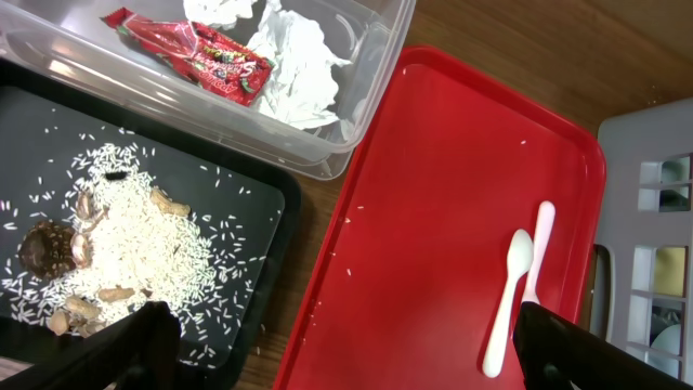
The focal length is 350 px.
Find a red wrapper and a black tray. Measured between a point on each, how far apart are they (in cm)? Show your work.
Red wrapper: at (200, 60), depth ≈ 29.9 cm
Black tray: at (260, 185), depth ≈ 32.0 cm
Offset in the image plane ≈ 11.7 cm
Depth offset = 32.0 - 29.9 = 2.1 cm
Straight-line distance = sqrt(offset in the image plane^2 + depth offset^2) = sqrt(11.7^2 + 2.1^2) = 11.9 cm
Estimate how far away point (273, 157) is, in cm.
32.4
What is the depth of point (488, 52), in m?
0.413
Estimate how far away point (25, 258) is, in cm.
25.5
